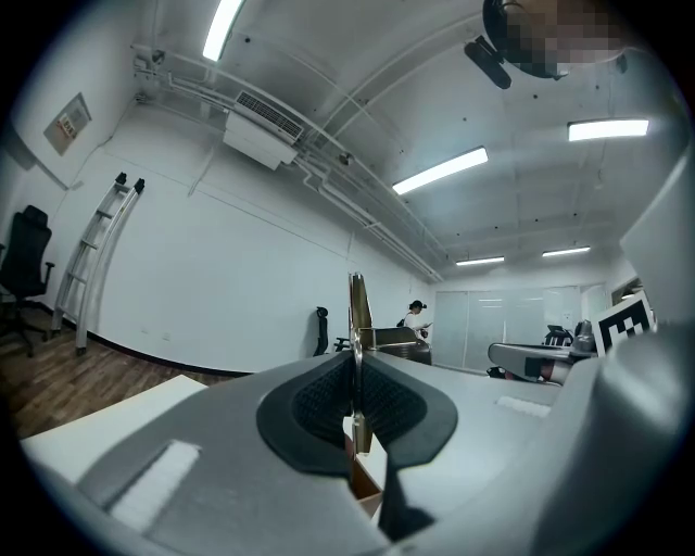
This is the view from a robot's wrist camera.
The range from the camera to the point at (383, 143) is 6.516 metres.
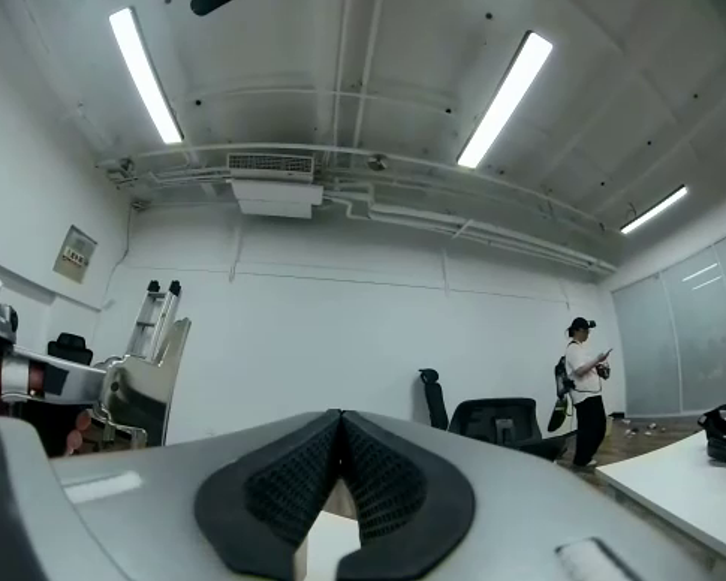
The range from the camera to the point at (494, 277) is 9.495 metres.
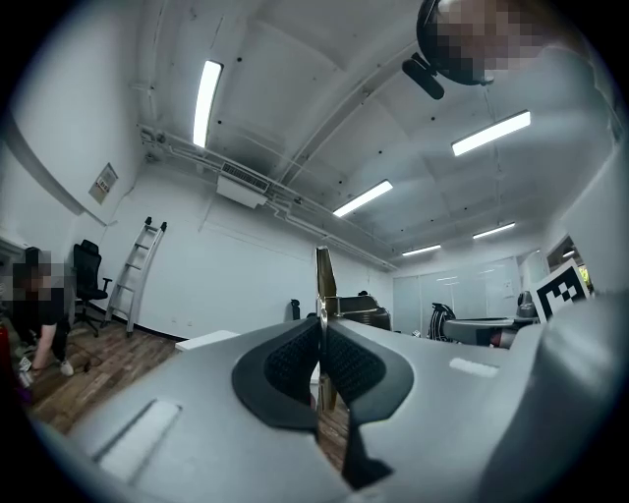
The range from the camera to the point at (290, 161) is 7.292 metres.
